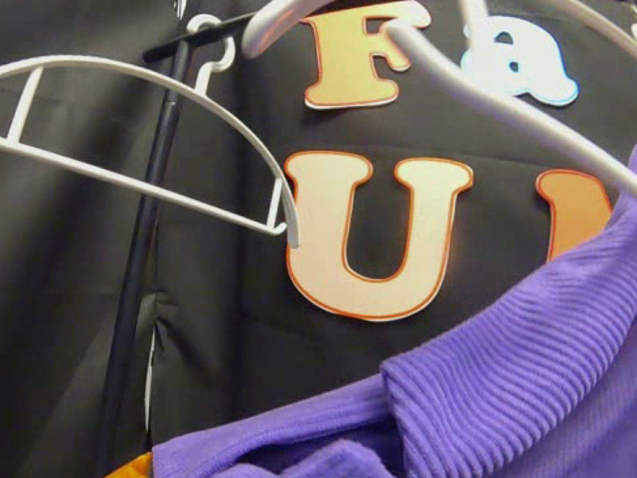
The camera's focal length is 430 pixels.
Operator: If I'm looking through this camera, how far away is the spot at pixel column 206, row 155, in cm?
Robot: 83.1 cm
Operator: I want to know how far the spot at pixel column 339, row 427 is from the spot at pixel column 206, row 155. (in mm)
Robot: 798 mm
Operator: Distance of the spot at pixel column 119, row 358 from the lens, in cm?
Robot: 30.2 cm
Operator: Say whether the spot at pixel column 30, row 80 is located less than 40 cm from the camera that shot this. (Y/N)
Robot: Y
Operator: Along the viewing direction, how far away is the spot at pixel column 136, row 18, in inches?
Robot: 30.5 in
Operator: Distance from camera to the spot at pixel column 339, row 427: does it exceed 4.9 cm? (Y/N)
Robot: Y
